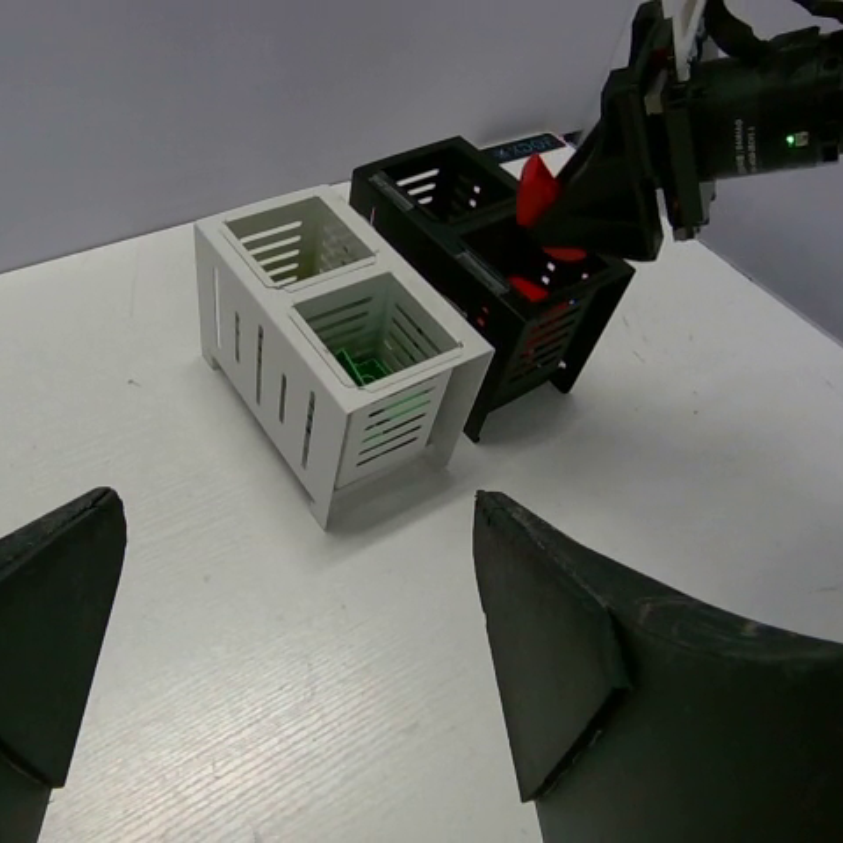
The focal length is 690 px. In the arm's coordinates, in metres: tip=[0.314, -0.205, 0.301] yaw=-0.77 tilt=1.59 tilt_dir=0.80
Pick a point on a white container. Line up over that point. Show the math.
White container: pixel (304, 290)
Spot straight below the gripper: (261, 802)
Error right in the image ≈ 0.008 m
Error up in the image ≈ 0.257 m
Image right, in the arm's axes = (cos(yaw), sin(yaw)) = (cos(-0.77), sin(-0.77)) = (0.718, -0.696)
Image up, in the arm's axes = (-sin(yaw), cos(yaw)) = (0.696, 0.718)
Move = error right × image right + error up × image up = 0.008 × (0.718, -0.696) + 0.257 × (0.696, 0.718) = (0.185, 0.179) m
Target = tip + move = (0.314, -0.205) + (0.185, 0.179) = (0.499, -0.026) m
Distance to move = √(0.185² + 0.179²) = 0.257 m
Lined up before the move (within 0.02 m)? 0.257 ≥ 0.02, so no
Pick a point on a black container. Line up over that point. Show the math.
Black container: pixel (464, 218)
Spot straight below the gripper: (261, 802)
Error right in the image ≈ 0.120 m
Error up in the image ≈ 0.346 m
Image right, in the arm's axes = (cos(yaw), sin(yaw)) = (cos(-0.77), sin(-0.77)) = (0.718, -0.696)
Image up, in the arm's axes = (-sin(yaw), cos(yaw)) = (0.696, 0.718)
Move = error right × image right + error up × image up = 0.120 × (0.718, -0.696) + 0.346 × (0.696, 0.718) = (0.327, 0.165) m
Target = tip + move = (0.314, -0.205) + (0.327, 0.165) = (0.641, -0.040) m
Distance to move = √(0.327² + 0.165²) = 0.366 m
Lined up before the move (within 0.02 m)? 0.366 ≥ 0.02, so no
